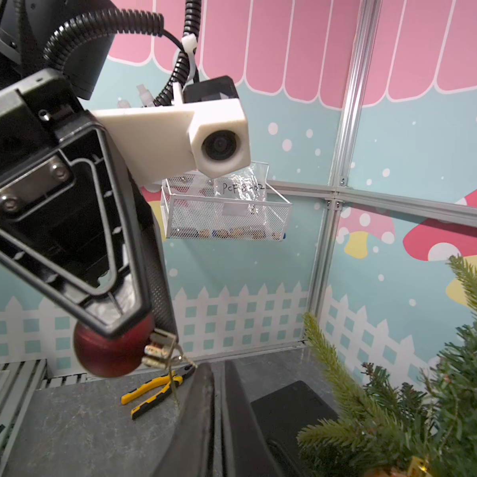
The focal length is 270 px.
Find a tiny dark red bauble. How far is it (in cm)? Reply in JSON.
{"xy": [109, 358], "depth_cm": 9.0}
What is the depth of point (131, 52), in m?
0.532
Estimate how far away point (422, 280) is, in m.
0.557
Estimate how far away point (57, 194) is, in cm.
11.0
